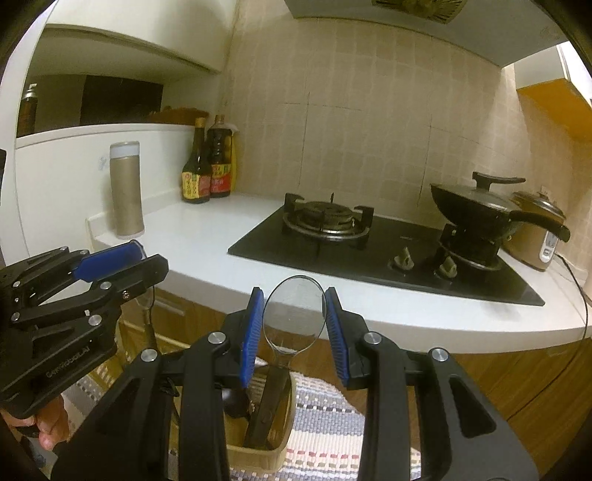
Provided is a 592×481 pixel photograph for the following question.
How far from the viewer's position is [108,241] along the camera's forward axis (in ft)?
1.239

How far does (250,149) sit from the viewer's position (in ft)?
2.720

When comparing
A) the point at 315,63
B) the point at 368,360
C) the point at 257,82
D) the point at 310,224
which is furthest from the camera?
the point at 257,82

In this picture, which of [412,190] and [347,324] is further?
[412,190]

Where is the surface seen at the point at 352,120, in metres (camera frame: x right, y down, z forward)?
(0.204, -0.425, 0.709)

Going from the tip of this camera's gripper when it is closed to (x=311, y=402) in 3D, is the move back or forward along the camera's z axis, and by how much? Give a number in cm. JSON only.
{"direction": "forward", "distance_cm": 12.2}

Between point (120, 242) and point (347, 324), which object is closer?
point (347, 324)

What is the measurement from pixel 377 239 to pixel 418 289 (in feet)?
0.674

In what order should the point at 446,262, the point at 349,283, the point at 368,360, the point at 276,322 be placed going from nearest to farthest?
the point at 368,360
the point at 276,322
the point at 349,283
the point at 446,262

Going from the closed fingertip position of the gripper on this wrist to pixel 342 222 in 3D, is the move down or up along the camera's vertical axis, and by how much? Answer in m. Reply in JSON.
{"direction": "up", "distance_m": 0.081}

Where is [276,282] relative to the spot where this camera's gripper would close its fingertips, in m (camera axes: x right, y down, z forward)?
(-0.029, 0.025, 0.202)

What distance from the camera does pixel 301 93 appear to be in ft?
2.322

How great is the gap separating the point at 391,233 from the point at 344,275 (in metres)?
0.291

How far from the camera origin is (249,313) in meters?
0.098

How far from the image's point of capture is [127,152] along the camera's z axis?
0.338 m

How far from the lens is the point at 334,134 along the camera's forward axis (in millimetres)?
742

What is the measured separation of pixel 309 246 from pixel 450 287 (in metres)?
0.287

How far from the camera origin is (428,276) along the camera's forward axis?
1.219 ft

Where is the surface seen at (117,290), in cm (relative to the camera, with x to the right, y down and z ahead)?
(-9.4, 2.6, 9.2)

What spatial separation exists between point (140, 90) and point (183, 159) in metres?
0.477

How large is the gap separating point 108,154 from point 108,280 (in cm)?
50.6

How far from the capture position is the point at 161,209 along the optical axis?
60.2cm

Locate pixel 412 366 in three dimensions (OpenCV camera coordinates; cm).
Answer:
(4.3, 4.6, 6.6)

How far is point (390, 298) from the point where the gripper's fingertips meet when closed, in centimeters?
23.9

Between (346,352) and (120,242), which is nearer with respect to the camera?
(346,352)

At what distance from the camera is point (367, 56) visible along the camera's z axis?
0.596 m

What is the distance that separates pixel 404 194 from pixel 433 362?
0.808 meters
